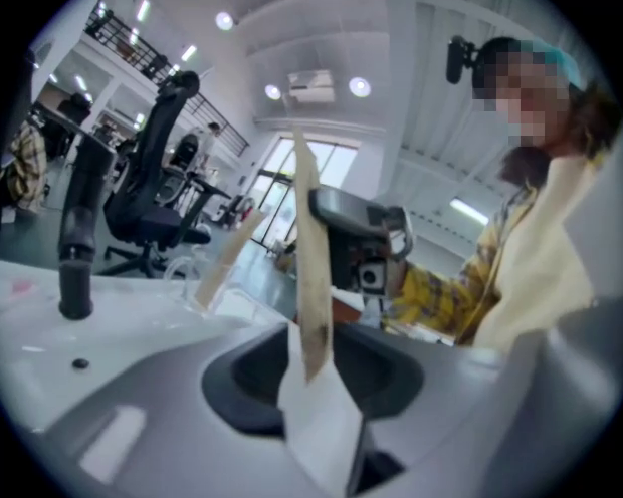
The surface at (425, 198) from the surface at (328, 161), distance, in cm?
325.1 cm.
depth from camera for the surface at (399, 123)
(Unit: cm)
120.7 cm.
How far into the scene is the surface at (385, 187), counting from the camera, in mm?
2491 mm.
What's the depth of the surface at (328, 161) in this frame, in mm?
4490 mm.
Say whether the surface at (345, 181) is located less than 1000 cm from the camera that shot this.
Yes.
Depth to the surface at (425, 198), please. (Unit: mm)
2424 mm.
